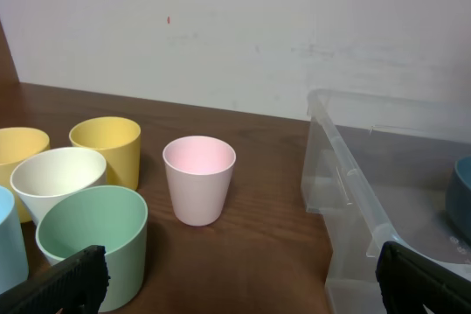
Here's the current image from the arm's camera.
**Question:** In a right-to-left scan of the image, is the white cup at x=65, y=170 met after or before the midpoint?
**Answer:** After

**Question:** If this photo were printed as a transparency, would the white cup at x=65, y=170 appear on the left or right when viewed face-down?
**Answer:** Right

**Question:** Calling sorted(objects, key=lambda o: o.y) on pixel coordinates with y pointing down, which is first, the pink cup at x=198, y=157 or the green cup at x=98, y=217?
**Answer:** The pink cup

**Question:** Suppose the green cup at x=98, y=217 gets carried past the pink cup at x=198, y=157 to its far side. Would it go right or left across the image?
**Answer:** Right

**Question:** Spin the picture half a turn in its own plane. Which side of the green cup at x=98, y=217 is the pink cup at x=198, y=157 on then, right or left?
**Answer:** Left

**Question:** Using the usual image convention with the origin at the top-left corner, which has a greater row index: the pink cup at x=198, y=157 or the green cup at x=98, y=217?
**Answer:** The green cup

